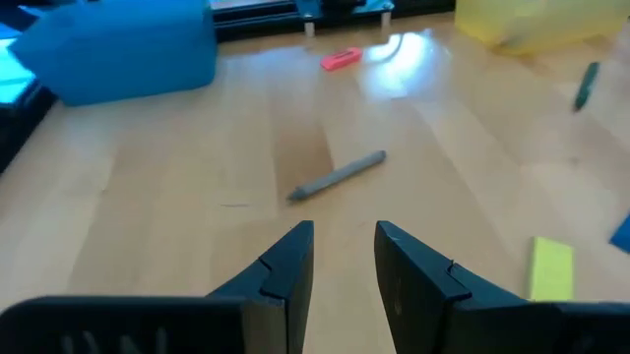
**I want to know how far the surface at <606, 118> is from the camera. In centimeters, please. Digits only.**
27.7

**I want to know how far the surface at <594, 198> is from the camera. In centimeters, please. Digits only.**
22.1

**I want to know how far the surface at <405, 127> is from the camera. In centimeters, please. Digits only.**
28.8

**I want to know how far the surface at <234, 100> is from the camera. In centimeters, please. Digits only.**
33.7

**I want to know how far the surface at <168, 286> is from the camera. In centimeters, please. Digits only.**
19.9

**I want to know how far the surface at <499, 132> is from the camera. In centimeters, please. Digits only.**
27.4

